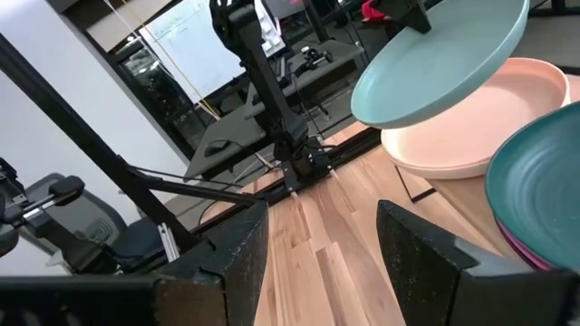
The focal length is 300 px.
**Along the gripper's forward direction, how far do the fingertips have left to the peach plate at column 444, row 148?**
22.7 cm

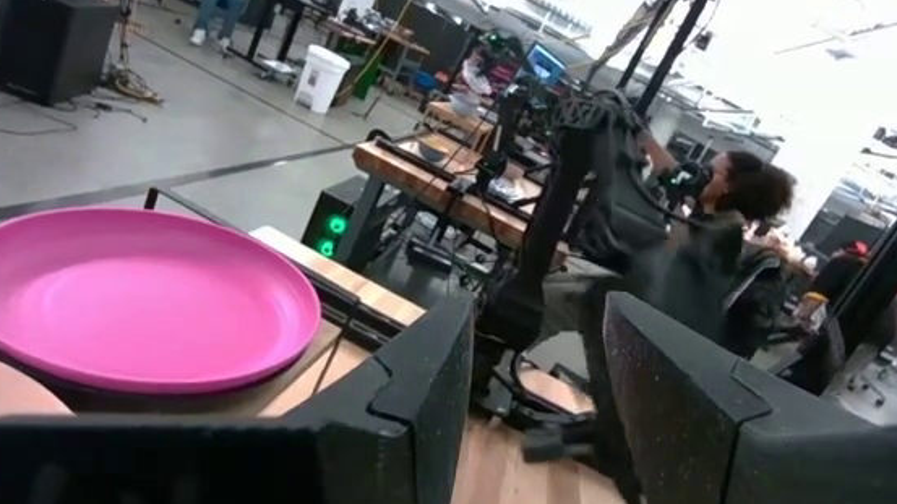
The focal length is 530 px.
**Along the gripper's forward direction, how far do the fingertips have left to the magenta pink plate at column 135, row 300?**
20.2 cm

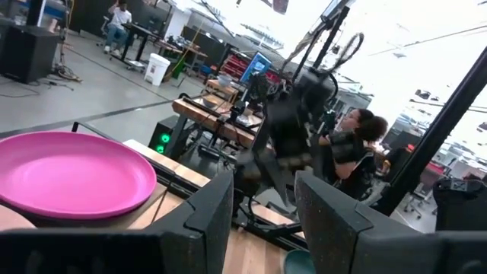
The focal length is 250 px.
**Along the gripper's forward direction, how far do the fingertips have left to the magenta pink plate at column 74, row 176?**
20.2 cm

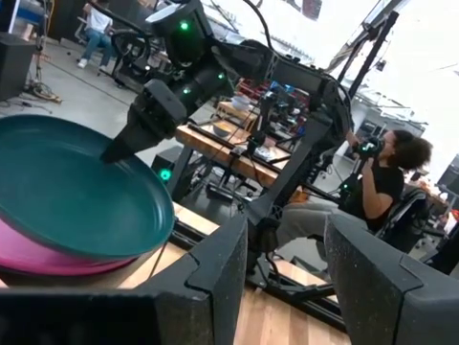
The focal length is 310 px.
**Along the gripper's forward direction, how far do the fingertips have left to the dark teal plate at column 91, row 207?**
24.3 cm

